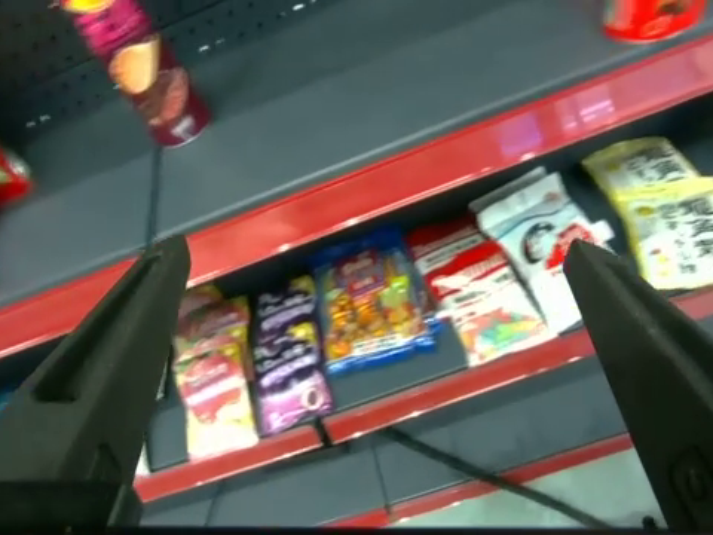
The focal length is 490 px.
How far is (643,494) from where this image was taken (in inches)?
37.86

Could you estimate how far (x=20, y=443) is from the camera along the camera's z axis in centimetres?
6.9

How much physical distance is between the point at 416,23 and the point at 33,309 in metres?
0.44

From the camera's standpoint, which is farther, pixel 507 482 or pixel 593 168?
pixel 507 482

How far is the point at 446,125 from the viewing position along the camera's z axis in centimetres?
37.5

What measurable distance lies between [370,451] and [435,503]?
0.543 feet

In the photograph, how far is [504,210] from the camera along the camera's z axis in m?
0.77

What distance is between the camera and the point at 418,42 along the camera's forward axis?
467 millimetres

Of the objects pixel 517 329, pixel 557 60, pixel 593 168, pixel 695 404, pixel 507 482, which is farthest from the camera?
pixel 507 482

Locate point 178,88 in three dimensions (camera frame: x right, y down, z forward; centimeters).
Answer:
(-16.3, -16.5, 45.1)

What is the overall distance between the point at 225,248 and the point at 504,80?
256 mm

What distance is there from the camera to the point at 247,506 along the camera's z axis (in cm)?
104.5

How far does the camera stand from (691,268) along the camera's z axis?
67.1cm

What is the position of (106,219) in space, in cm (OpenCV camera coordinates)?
(-23.0, -4.4, 44.6)

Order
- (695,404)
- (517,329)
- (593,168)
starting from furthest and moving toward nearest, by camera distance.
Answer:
(593,168) > (517,329) > (695,404)

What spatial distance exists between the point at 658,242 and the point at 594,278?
70.3cm

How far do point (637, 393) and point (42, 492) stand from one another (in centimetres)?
10.1

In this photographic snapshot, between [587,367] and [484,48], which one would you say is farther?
[587,367]

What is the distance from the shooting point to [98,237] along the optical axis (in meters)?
0.43

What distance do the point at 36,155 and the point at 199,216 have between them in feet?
1.07

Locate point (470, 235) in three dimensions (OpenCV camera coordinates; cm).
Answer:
(18.2, -5.0, 79.0)

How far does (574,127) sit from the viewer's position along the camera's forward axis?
14.79 inches

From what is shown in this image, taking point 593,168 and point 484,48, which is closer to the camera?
point 484,48
